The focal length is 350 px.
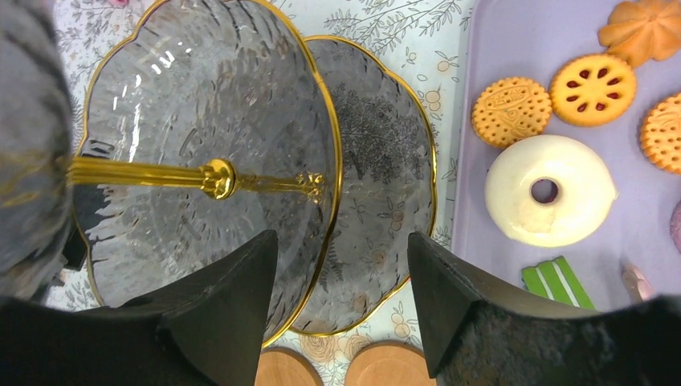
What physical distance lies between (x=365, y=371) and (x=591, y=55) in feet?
0.905

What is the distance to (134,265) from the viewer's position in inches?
8.28

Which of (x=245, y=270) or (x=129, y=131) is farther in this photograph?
(x=129, y=131)

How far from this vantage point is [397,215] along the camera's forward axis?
0.278 meters

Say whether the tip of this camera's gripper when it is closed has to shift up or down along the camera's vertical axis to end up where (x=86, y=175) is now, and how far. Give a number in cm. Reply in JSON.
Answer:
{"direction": "up", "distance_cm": 2.7}

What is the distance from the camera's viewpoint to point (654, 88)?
8.19 inches

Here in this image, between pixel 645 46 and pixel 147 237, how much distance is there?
32.0 cm

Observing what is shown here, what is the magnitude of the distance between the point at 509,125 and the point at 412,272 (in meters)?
0.144

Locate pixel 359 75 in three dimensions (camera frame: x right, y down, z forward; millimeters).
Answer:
(13, -103, 293)

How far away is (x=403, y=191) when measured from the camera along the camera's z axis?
27.6cm

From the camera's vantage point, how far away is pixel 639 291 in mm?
193

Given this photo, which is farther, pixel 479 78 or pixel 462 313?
pixel 479 78

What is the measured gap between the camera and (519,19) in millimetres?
240

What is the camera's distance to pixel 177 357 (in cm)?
6.4

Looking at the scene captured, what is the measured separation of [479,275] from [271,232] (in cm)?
8.3

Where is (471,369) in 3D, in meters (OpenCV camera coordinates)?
(0.028, 0.038, 0.077)

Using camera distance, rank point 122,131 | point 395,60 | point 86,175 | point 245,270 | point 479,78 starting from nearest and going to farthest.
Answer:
point 245,270, point 86,175, point 122,131, point 479,78, point 395,60

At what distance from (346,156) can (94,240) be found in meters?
0.188

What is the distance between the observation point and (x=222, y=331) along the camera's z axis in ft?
0.283

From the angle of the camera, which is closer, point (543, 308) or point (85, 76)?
point (543, 308)

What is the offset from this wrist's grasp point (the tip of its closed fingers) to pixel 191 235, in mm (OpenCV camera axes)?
(-90, 4, 57)

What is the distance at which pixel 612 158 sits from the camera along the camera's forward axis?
21.6 centimetres

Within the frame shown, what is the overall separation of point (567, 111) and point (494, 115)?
43 mm

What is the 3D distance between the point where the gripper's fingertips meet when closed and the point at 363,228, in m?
0.142

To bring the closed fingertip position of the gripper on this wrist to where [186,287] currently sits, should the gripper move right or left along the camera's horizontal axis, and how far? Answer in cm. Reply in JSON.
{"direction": "left", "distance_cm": 3.8}

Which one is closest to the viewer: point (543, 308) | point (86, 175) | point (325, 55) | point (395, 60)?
point (543, 308)

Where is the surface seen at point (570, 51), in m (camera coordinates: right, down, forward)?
(0.149, -0.096, 0.227)
